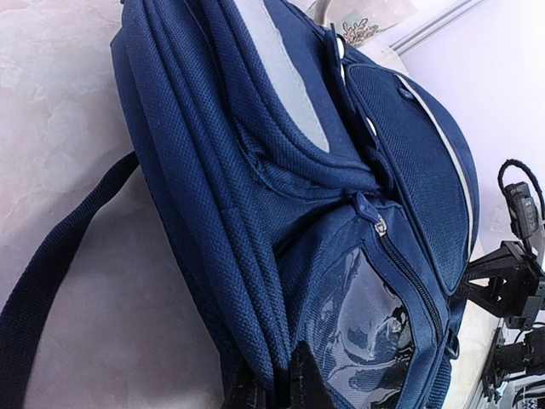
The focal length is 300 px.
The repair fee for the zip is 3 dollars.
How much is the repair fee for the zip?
The repair fee for the zip is 3 dollars.
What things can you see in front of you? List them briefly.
Blue backpack, pale marbled surface, black robotic gripper parts
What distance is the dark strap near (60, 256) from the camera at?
~4 inches
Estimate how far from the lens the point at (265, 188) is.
~4 inches
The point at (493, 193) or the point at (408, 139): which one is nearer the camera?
the point at (408, 139)
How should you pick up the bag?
Grip it firmly by a strap or a sturdy fold of fabric and lift it slowly.
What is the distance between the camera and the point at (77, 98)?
~6 inches
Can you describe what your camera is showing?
A navy blue backpack with zips and a clear pocket lies on a pale marbled surface, with black mechanical parts at the right edge.
